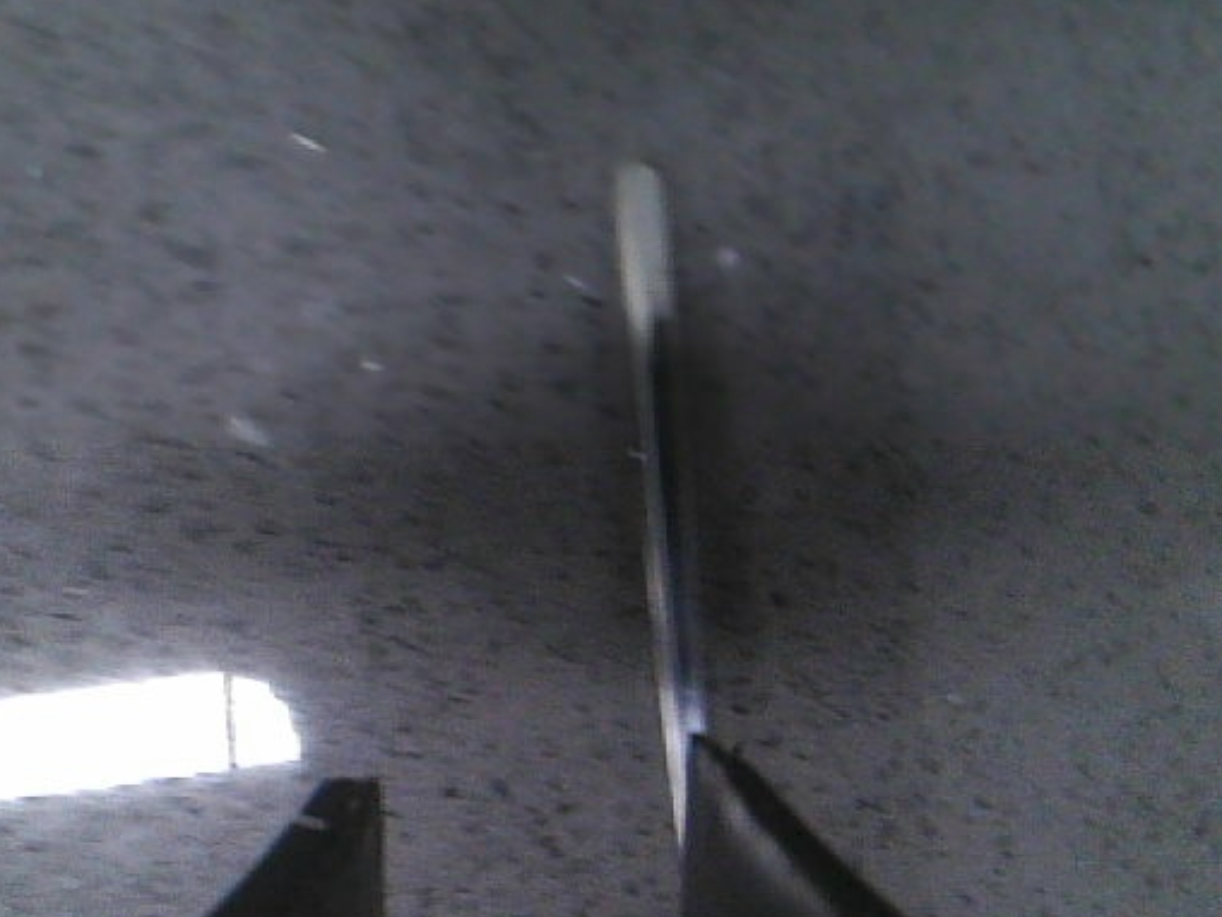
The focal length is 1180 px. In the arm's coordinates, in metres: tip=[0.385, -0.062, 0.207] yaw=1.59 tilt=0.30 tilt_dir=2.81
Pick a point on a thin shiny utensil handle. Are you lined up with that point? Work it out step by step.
Thin shiny utensil handle: at (638, 191)
Spot straight below the gripper: (484, 679)
Error right in the image ≈ 0.029 m
Error up in the image ≈ 0.084 m
Image right, in the arm's axes = (cos(yaw), sin(yaw)) = (cos(1.59), sin(1.59)) = (-0.019, 1.000)
Image up, in the arm's axes = (-sin(yaw), cos(yaw)) = (-1.000, -0.019)
Move = error right × image right + error up × image up = 0.029 × (-0.019, 1.000) + 0.084 × (-1.000, -0.019) = (-0.085, 0.027) m
New position = tip + move = (0.385, -0.062) + (-0.085, 0.027) = (0.300, -0.035) m
Distance to move = √((-0.085)² + 0.027²) = 0.089 m
Lined up (within 0.02 m)? 0.089 ≥ 0.02, so no
